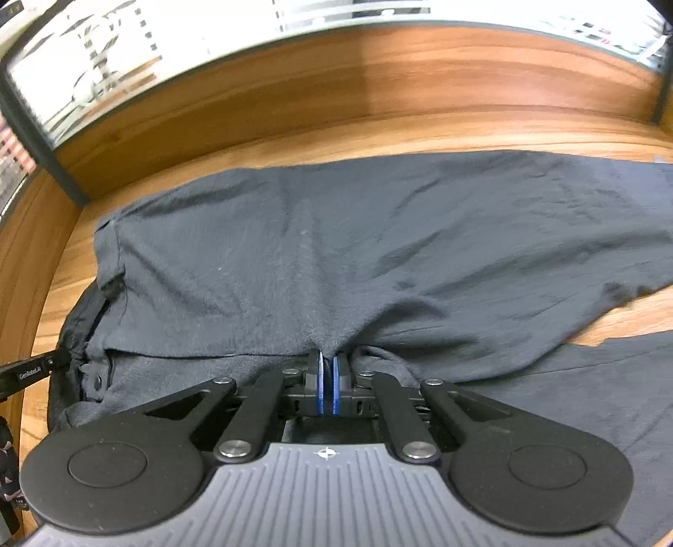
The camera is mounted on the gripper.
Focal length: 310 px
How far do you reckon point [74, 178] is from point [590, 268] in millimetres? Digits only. 740
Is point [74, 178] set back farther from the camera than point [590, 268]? yes
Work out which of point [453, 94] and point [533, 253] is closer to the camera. point [533, 253]
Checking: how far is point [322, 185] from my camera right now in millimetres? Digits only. 301
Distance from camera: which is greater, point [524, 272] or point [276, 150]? point [276, 150]
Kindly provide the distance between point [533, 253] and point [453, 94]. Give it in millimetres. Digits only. 288
